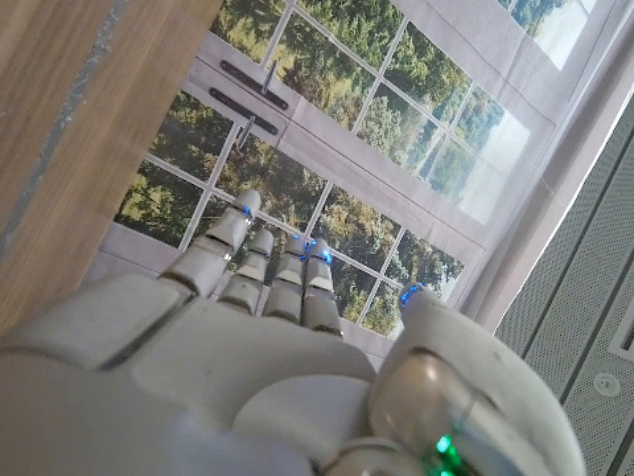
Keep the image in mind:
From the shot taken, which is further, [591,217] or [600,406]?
[591,217]

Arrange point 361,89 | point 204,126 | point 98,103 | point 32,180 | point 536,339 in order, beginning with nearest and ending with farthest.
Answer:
point 32,180, point 98,103, point 204,126, point 361,89, point 536,339

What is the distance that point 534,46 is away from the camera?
66.6cm

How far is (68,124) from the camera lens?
260mm

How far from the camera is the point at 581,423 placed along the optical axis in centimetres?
106.2

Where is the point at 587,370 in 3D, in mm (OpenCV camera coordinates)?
(1046, 475, 1090)

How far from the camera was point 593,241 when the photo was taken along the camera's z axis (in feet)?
4.040

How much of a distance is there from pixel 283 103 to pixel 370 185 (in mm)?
225

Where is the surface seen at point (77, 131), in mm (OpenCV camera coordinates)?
(-216, -88, 279)

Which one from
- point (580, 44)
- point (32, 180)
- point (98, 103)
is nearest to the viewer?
point (32, 180)

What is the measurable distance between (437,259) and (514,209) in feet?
0.776

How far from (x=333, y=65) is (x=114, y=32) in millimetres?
389

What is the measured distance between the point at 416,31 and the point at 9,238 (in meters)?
0.682

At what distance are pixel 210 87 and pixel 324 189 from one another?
254 millimetres

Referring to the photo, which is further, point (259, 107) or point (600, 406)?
point (600, 406)

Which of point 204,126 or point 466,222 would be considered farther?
point 466,222

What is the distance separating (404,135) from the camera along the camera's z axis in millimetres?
621

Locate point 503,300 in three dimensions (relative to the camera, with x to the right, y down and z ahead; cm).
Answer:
(47.9, 14.9, 73.5)

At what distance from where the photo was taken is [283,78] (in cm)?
54.2

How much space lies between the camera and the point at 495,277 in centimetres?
73.9

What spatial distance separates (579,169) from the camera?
72.4 centimetres

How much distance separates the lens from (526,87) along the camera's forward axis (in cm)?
67.6

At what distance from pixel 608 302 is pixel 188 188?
1.520 metres
